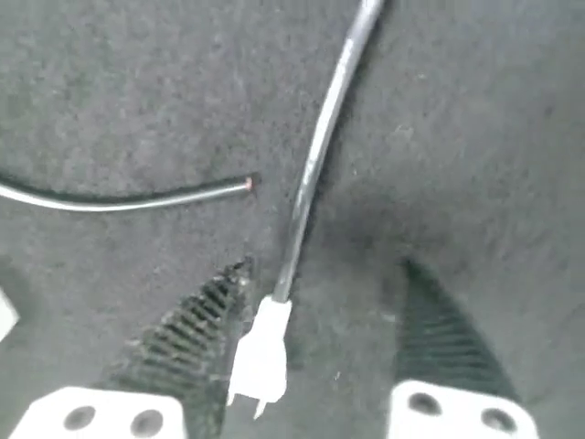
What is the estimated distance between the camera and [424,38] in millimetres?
104

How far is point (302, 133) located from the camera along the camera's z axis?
4.62 inches

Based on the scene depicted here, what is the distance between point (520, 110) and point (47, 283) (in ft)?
0.526

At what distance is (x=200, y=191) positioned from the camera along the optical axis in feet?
0.417

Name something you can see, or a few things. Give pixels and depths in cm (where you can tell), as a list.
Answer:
- cord [315,155]
- thin wire [119,206]
- plug [262,352]: 15.1 cm

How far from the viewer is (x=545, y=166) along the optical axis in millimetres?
118

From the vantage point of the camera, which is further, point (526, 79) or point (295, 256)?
point (295, 256)

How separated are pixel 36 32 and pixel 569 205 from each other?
156 mm

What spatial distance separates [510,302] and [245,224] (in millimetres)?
93

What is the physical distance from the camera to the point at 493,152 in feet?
0.383

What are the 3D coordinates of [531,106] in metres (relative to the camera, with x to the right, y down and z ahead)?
(0.065, -0.028, 0.110)

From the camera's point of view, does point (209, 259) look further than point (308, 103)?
Yes

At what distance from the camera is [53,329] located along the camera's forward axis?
0.158m

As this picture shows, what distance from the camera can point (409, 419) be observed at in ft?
0.232

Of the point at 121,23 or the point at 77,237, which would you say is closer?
the point at 121,23

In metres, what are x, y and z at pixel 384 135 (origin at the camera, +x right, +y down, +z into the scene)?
(0.027, -0.022, 0.116)

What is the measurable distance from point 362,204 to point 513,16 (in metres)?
0.061

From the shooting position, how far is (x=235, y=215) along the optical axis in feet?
0.430
